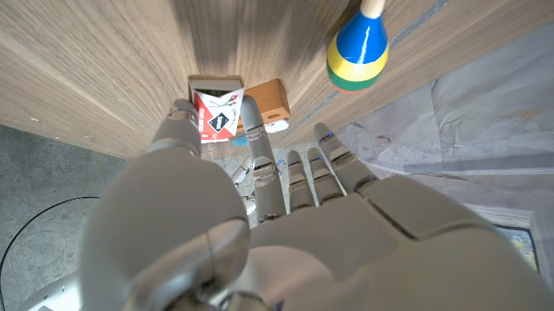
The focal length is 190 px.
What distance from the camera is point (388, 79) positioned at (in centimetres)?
36.5

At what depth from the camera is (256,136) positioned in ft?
0.46

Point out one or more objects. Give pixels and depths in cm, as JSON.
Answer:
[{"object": "wooden block", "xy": [270, 99], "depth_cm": 26.7}, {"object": "striped maraca", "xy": [357, 45], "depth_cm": 16.2}]

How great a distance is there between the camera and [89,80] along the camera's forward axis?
0.606 feet

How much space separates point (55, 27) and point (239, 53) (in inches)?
5.10

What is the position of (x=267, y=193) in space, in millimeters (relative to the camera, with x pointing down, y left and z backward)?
(19, 4, -118)

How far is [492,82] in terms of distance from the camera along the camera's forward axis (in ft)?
1.14

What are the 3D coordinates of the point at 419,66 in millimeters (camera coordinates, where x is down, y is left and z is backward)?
(-151, -257, -338)

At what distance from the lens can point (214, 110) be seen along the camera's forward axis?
0.13 meters

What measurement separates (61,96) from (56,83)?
0.092ft

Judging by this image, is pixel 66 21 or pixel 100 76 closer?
pixel 66 21

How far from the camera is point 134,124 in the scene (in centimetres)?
30.9

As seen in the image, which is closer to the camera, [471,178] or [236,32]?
[236,32]

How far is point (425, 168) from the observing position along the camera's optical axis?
1.595ft

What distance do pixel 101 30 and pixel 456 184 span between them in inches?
24.23

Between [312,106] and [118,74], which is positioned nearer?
[118,74]

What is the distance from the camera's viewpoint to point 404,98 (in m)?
0.51

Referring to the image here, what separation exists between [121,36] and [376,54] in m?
0.20
